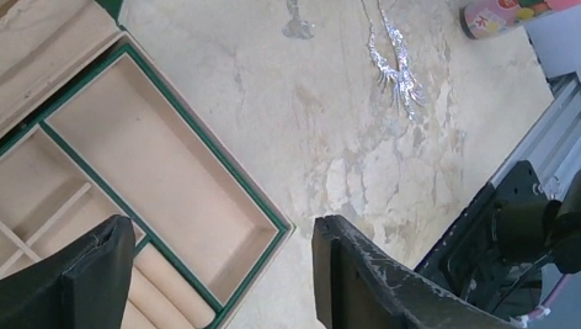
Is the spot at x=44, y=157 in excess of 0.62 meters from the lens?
No
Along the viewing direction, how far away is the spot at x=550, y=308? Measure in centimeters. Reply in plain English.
The distance between the lens and the spot at x=550, y=308 is 62.2 centimeters.
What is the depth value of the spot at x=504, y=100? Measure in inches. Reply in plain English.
From the lens, the spot at x=504, y=100 is about 25.1 inches away.
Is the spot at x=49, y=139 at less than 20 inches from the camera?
Yes
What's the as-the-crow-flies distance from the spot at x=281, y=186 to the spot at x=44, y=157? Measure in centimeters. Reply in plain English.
As the crow flies, the spot at x=281, y=186 to the spot at x=44, y=157 is 19.5 centimeters.
